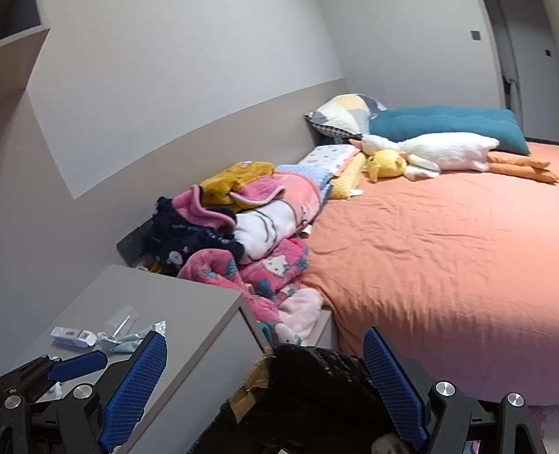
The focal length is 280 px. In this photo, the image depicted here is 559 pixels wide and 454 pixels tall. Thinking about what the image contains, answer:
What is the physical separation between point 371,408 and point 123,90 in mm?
1001

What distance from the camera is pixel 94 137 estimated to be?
627mm

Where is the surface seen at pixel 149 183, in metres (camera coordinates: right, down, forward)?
(-0.400, -0.143, 0.797)

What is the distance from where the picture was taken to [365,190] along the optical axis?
4.011 ft

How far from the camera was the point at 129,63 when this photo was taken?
69.5 centimetres

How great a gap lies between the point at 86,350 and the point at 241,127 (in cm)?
104.1

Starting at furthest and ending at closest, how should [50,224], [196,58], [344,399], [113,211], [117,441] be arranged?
[196,58] > [113,211] > [50,224] > [344,399] > [117,441]

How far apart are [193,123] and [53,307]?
76.5 cm

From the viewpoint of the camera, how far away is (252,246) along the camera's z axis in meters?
0.768

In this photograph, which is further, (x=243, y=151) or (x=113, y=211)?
(x=243, y=151)

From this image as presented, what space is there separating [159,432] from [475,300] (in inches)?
29.20

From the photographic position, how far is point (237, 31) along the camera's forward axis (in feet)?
3.735

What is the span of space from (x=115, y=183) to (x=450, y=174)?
1.367m

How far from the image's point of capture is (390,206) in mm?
1053

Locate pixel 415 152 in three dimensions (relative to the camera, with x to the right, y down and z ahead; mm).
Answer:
(685, -392, 1252)

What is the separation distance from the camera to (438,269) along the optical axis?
70.5 cm

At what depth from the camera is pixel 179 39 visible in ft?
2.798

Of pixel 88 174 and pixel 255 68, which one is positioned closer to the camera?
pixel 88 174

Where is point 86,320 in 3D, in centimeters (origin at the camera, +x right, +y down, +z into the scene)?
(-42.1, 19.3, 47.4)

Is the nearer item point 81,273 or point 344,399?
point 344,399

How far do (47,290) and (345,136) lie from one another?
1.668 metres

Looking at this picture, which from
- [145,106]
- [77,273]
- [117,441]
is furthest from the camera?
[145,106]

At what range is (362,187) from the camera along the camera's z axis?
1.260 m
